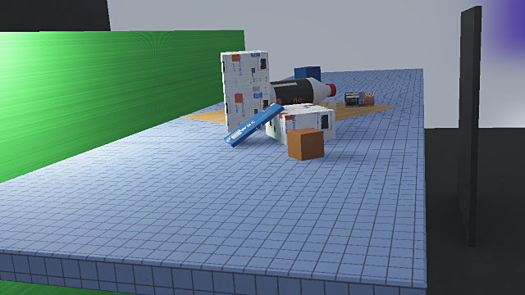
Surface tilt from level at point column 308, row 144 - 90°
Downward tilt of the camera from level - 12°
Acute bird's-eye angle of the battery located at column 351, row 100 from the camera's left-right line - 1°
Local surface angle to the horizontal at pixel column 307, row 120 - 90°
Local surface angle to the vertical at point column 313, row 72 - 1°
